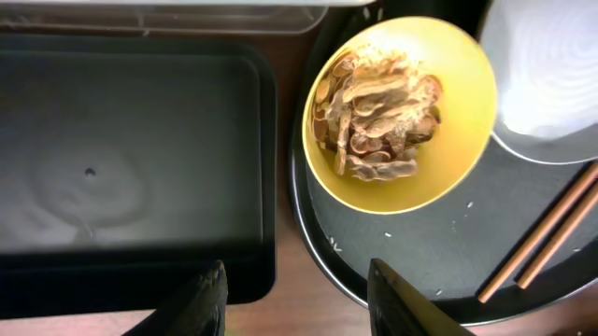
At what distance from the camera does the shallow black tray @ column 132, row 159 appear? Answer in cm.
Roughly 21.9 cm.
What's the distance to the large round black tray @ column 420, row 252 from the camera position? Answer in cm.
Roughly 28.1 cm.
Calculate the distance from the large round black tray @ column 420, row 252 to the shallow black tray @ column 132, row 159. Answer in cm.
Roughly 25.7 cm.
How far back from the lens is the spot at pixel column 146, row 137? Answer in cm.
Roughly 21.4 cm.
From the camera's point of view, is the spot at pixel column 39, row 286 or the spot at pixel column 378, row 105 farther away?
The spot at pixel column 39, row 286.
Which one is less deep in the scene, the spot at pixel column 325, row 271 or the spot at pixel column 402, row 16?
The spot at pixel column 402, row 16.
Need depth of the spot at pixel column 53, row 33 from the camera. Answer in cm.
Roughly 18.5 cm.
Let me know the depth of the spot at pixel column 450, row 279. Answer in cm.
Roughly 29.8 cm.
